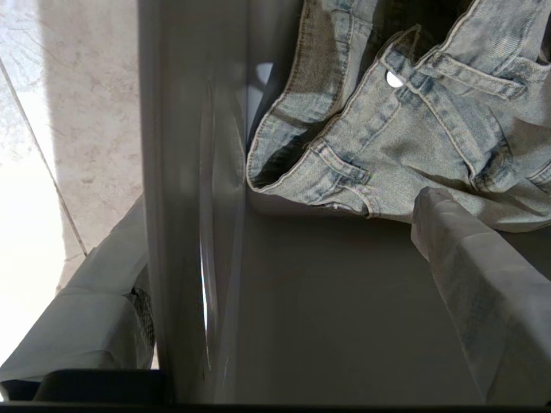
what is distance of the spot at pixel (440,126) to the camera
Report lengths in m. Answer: Roughly 0.279 m.
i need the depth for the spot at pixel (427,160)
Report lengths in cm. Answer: Roughly 29.5 cm.
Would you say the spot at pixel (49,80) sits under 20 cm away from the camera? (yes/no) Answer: No.
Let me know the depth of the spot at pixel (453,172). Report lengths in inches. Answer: Roughly 11.9 in.
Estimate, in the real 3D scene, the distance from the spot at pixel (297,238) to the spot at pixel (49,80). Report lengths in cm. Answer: Roughly 27.0 cm.
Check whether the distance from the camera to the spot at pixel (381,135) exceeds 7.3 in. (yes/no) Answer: Yes.
